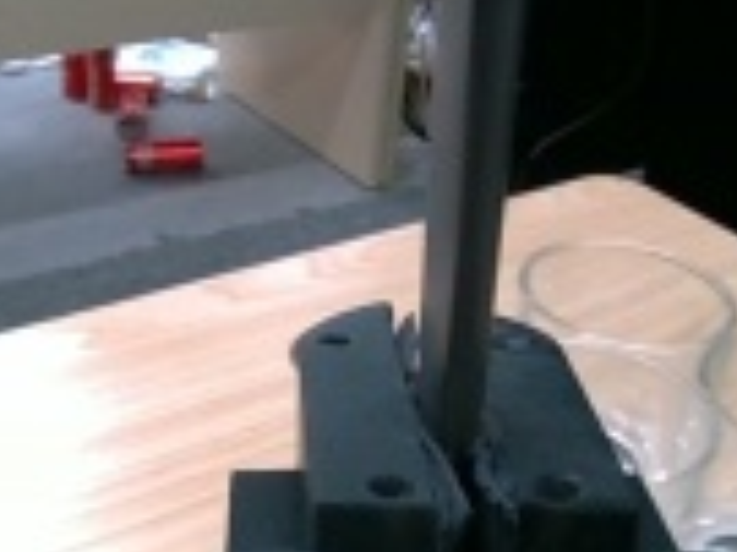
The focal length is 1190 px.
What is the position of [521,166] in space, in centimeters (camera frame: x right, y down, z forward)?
(21.8, -15.6, 173.6)

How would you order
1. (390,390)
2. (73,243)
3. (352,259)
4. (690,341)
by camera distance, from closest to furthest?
(390,390) → (690,341) → (352,259) → (73,243)

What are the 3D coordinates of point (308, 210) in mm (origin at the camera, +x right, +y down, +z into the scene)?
(-107, -113, 2079)

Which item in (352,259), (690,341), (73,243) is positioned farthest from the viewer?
(73,243)

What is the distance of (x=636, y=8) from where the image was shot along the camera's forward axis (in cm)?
160.5

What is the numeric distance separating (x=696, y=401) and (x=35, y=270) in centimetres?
159.1

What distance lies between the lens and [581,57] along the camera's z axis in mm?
1655

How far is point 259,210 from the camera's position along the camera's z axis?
2.062 m

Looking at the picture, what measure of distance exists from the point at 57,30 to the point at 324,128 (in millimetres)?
699

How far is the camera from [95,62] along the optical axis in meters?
2.413

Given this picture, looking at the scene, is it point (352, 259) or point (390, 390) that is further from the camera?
point (352, 259)

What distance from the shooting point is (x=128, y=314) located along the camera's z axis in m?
0.524

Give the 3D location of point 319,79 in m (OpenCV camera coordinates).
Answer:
(-0.095, -0.368, 2.257)

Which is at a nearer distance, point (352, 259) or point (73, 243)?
point (352, 259)

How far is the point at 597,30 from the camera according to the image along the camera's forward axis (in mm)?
1630

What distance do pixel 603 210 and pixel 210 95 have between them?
6.374 feet

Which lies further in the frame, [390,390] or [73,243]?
[73,243]

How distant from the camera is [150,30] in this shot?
70.32 inches

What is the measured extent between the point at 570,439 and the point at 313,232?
1928 mm

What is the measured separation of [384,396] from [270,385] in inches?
15.61

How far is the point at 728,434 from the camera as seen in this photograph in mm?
345

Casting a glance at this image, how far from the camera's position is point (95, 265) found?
184.9 cm

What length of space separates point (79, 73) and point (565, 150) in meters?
1.155
